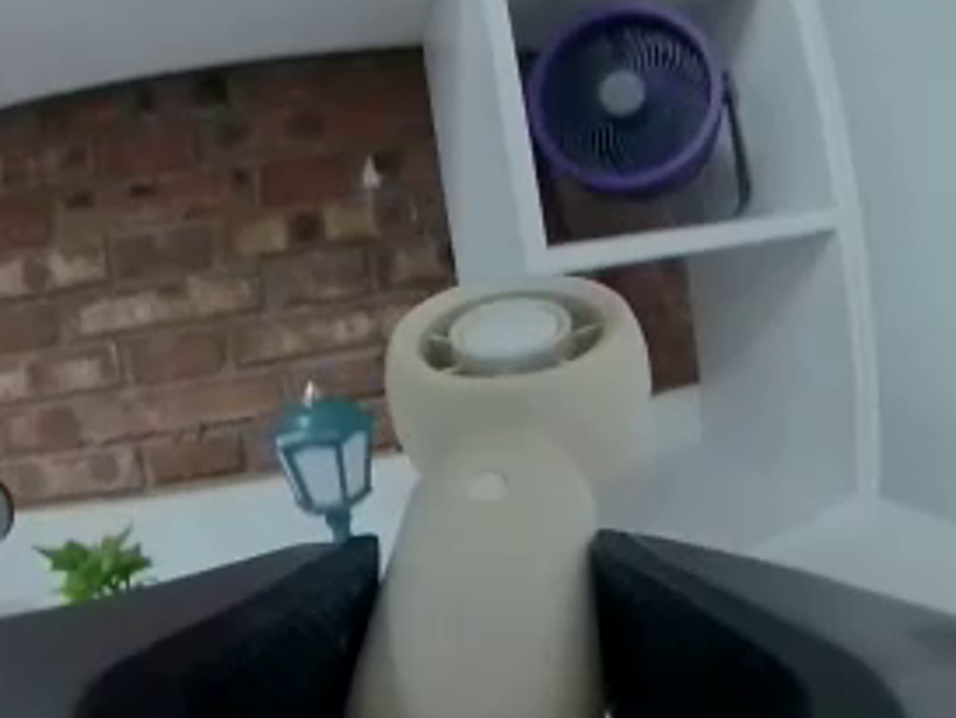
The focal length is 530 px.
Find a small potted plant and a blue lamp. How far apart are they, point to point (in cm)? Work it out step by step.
Small potted plant: at (96, 569), depth ≈ 31.0 cm
Blue lamp: at (320, 439), depth ≈ 32.8 cm
Gap in the image plane ≈ 20.9 cm
Depth gap = 32.8 - 31.0 = 1.8 cm
Total distance = √(gap in the image plane² + depth gap²) = √(20.9² + 1.8²) = 21.0 cm
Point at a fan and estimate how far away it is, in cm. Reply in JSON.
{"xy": [632, 96], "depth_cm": 38.0}
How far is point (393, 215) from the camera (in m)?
0.610
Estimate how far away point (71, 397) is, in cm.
51.1
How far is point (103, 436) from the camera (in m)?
0.519
